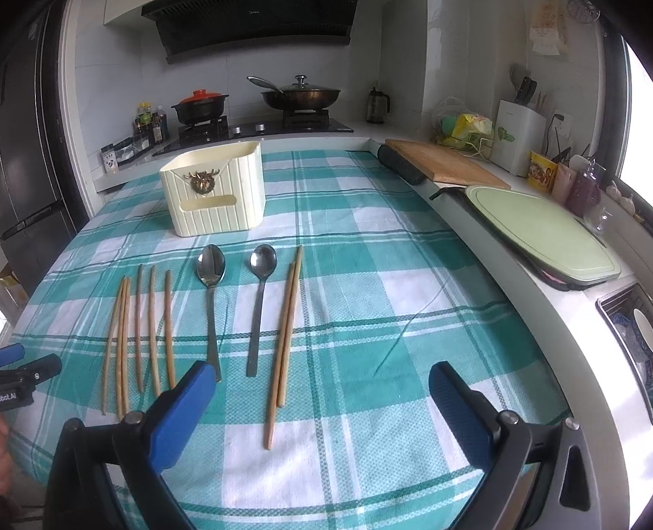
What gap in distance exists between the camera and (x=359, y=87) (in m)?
1.126

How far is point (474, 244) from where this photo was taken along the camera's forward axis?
35.2cm

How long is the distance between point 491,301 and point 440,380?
0.839ft

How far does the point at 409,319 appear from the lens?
27.3 cm

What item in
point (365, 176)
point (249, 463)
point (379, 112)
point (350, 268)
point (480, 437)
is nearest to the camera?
point (480, 437)

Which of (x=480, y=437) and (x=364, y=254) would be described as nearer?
(x=480, y=437)

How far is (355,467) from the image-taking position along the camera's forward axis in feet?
0.497

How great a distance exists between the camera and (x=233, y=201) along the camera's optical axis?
1.246 ft

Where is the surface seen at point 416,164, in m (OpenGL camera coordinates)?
(0.195, 0.222, -0.511)

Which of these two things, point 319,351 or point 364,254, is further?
point 364,254

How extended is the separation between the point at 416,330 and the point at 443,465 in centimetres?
14.6

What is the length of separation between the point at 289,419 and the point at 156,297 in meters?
0.238

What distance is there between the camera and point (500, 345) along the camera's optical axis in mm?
237

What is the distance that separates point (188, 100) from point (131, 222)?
2.159 feet

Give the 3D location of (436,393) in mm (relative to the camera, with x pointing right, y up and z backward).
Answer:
(51, -58, -100)

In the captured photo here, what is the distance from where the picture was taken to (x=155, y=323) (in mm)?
254

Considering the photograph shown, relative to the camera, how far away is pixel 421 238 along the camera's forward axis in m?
0.403

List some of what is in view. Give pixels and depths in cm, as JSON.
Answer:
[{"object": "pan", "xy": [299, 96], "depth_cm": 81.3}, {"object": "cream utensil holder", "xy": [216, 195], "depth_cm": 36.6}, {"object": "wooden cutting board", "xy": [442, 164], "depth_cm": 50.5}, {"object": "green board", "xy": [540, 234], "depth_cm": 30.5}, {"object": "red-lidded pot", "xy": [198, 105], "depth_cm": 79.6}, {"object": "teal checked tablecloth", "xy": [368, 289], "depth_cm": 31.0}]
